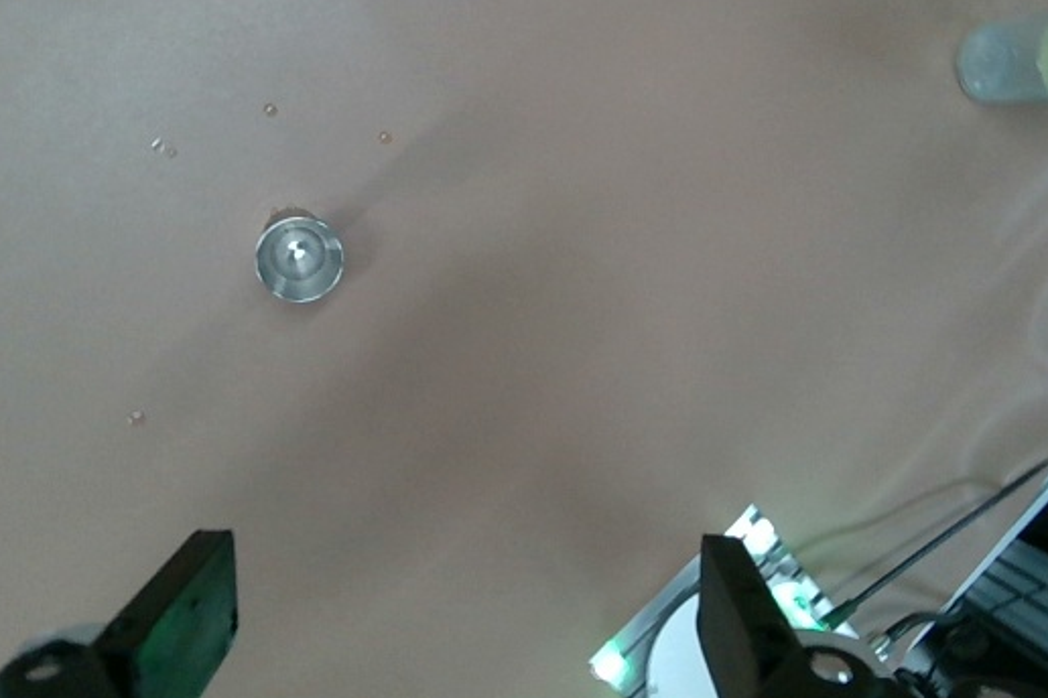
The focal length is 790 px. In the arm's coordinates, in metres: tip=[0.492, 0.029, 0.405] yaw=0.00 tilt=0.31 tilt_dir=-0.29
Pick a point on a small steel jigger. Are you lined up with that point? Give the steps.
Small steel jigger: pixel (301, 258)
Spot straight below the gripper: (335, 244)
Error right in the picture ≈ -0.026 m
Error up in the picture ≈ 0.012 m
Picture right, in the arm's axes = (cos(yaw), sin(yaw)) = (cos(0.00), sin(0.00)) = (1.000, 0.000)
Picture up, in the arm's axes = (-sin(yaw), cos(yaw)) = (0.000, 1.000)
Move = error right × picture right + error up × picture up = -0.026 × (1.000, 0.000) + 0.012 × (0.000, 1.000) = (-0.026, 0.012) m
Goal = tip + move = (0.492, 0.029) + (-0.026, 0.012) = (0.466, 0.041) m
Distance to move = √((-0.026)² + 0.012²) = 0.029 m
Lined up (within 0.02 m)? 0.029 ≥ 0.02, so no
